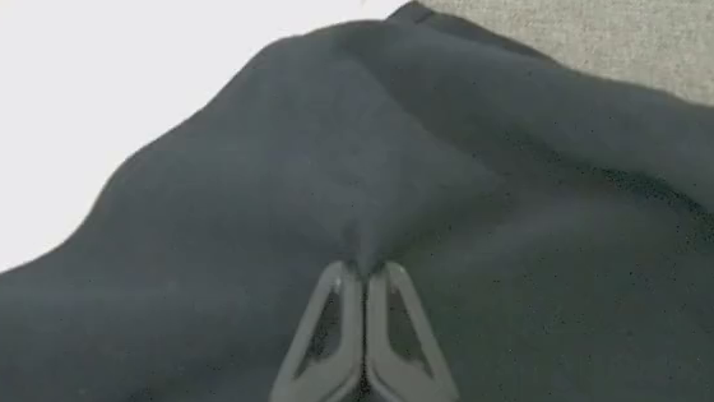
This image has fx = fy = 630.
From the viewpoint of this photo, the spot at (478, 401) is 13.2 centimetres away.
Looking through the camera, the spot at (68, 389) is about 11.9 centimetres away.
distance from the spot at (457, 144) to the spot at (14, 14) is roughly 12.1 centimetres
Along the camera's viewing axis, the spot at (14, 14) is 16.4 centimetres out.
